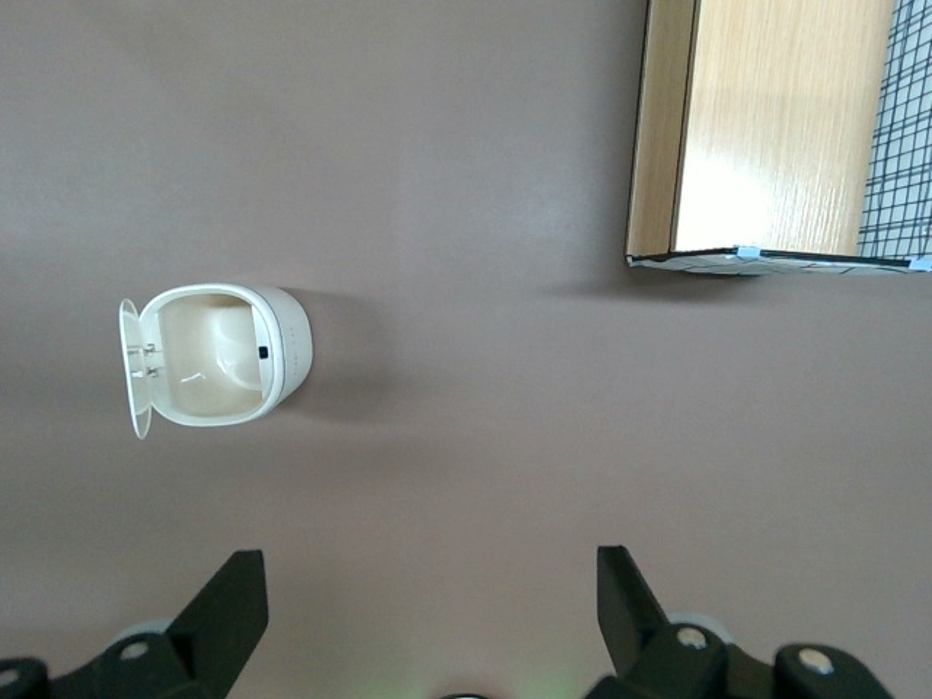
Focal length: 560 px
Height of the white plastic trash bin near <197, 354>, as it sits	18.1 cm
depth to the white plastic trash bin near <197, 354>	57.4 cm
